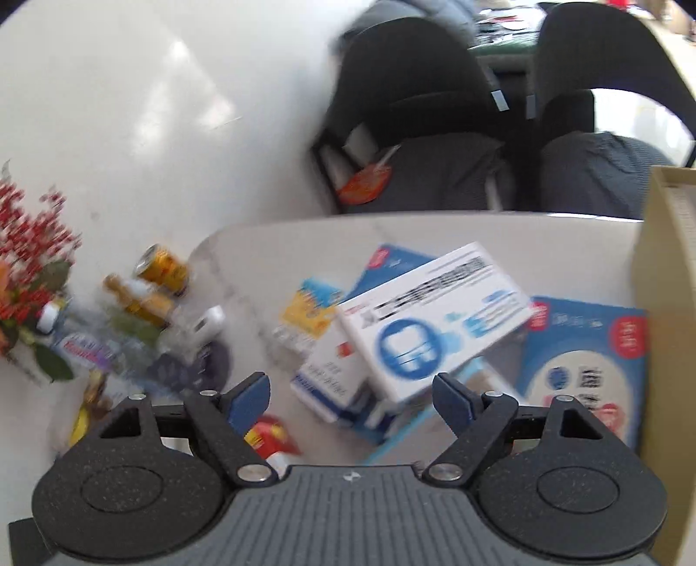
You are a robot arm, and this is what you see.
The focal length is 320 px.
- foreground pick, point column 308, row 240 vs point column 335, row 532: point column 335, row 532
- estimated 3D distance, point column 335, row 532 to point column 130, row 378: 42 centimetres
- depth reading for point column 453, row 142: 84 centimetres
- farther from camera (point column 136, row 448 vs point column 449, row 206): point column 449, row 206
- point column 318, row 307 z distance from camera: 34 centimetres
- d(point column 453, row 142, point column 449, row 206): 27 centimetres
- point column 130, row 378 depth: 35 centimetres
